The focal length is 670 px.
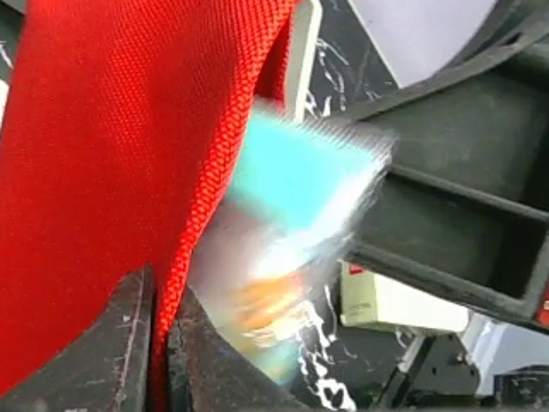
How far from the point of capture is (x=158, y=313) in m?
0.12

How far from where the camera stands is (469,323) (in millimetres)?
631

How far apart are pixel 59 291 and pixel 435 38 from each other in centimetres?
55.4

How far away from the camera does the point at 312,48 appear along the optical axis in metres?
0.50

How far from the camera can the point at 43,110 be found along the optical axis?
0.557 feet

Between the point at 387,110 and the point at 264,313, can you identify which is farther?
the point at 387,110

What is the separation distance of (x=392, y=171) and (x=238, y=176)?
50 mm

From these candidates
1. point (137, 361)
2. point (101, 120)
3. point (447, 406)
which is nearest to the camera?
point (137, 361)

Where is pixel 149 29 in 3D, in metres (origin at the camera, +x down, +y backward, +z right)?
(-0.039, -0.147, -0.028)

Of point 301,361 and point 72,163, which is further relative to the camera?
point 301,361

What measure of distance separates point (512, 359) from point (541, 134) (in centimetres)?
53.6

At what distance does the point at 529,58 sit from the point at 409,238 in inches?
2.06

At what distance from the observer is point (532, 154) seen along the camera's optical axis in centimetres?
18.1

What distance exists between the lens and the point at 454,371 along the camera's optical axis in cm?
57.9

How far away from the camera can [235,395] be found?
8.3 cm

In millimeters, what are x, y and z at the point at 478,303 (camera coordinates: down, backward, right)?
(23, -168, 47)

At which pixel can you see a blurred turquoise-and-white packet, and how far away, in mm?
(289, 238), 140 mm

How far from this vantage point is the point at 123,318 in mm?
111
